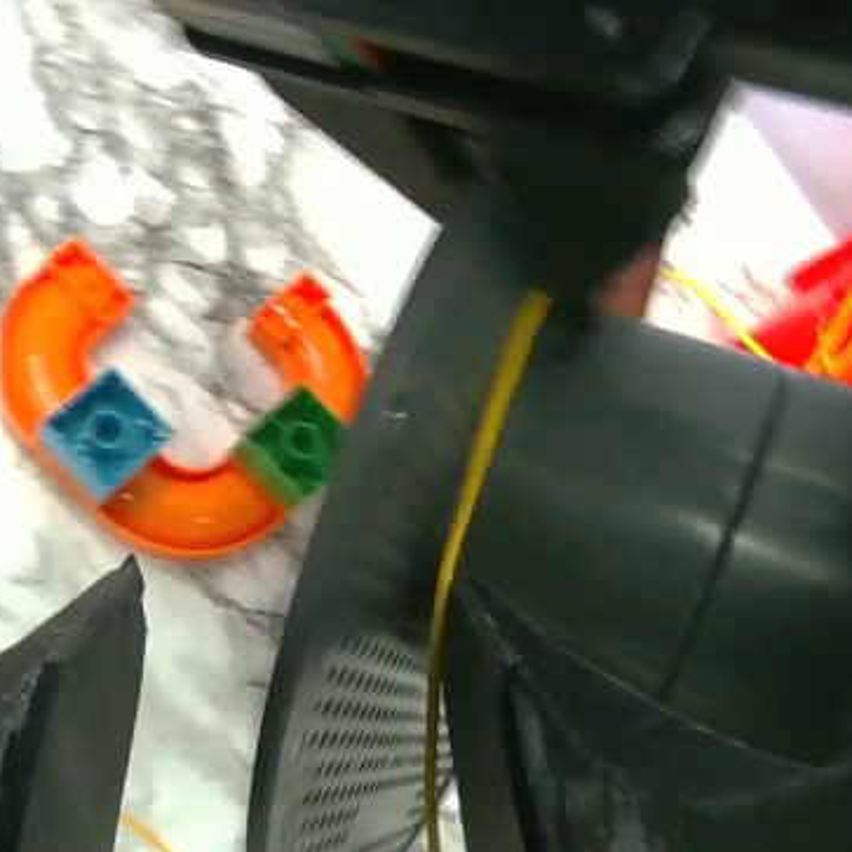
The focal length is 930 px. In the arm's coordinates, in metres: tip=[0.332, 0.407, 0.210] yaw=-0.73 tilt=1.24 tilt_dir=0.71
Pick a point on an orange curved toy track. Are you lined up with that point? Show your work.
Orange curved toy track: at (177, 512)
Going straight down, the gripper lands at: (115, 707)
Gap right in the picture ≈ 0.016 m
Gap up in the picture ≈ 0.068 m
Picture right, in the arm's axes = (cos(yaw), sin(yaw)) = (cos(-0.73), sin(-0.73)) = (0.745, -0.667)
Picture up, in the arm's axes = (-sin(yaw), cos(yaw)) = (0.667, 0.745)
Move = gap right × picture right + gap up × picture up = 0.016 × (0.745, -0.667) + 0.068 × (0.667, 0.745) = (0.057, 0.040) m
New position = tip + move = (0.332, 0.407) + (0.057, 0.040) = (0.389, 0.447) m
Length of the move = √(0.057² + 0.040²) = 0.070 m
Lined up (within 0.02 m)? 0.070 ≥ 0.02, so no
